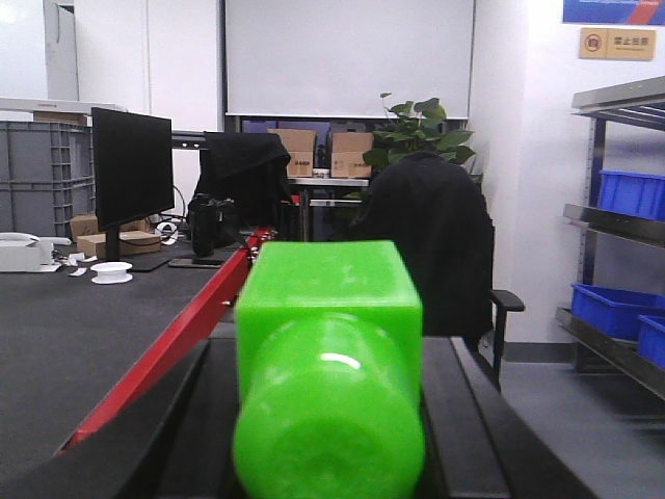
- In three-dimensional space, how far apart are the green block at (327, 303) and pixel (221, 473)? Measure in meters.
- ~0.031 meters
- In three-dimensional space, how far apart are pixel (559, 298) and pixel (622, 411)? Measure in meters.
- ~0.617 meters
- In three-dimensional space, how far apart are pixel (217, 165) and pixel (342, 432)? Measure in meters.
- ~2.200 meters
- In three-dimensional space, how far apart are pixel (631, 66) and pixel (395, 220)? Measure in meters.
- ~1.553 meters
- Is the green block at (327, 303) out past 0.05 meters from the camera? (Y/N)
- Y
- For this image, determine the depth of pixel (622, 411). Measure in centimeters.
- ~231.8 centimeters
